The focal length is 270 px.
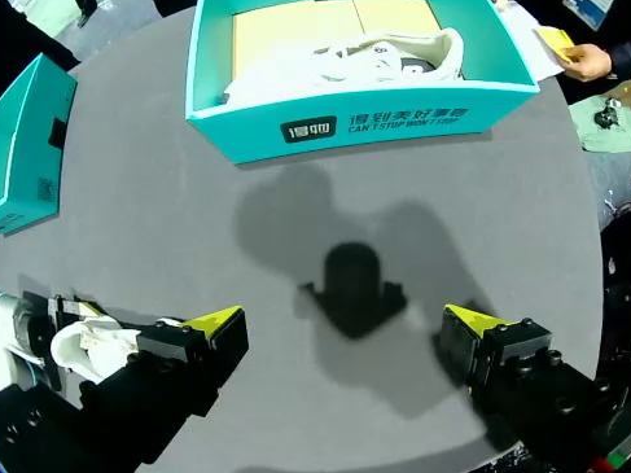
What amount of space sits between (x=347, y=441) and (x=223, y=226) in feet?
1.175

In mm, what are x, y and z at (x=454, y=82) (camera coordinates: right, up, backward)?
(123, 139, -196)

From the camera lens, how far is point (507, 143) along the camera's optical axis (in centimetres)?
33.1

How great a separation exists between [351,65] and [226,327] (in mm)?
261

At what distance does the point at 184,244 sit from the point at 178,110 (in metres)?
0.201

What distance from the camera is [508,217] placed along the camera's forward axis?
328 millimetres

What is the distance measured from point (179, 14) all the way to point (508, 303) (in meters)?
0.777

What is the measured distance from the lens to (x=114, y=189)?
0.351m

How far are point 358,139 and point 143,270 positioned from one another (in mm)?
351

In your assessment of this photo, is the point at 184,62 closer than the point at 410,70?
No

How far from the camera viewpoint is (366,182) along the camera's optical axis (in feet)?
1.107

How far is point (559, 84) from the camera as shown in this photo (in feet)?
1.080

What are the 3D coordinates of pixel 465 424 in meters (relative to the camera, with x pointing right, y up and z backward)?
(0.229, -0.315, -0.318)

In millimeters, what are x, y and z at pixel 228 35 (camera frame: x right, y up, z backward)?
(-142, 297, -320)

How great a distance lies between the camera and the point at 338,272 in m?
0.335

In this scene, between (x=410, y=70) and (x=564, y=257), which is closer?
(x=410, y=70)

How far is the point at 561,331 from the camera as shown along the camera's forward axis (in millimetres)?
316

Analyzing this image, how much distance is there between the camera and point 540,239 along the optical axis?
32.5 cm

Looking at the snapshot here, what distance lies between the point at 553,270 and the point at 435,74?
363mm

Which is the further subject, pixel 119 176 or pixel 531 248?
pixel 119 176

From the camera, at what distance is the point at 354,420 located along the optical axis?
32.7 centimetres
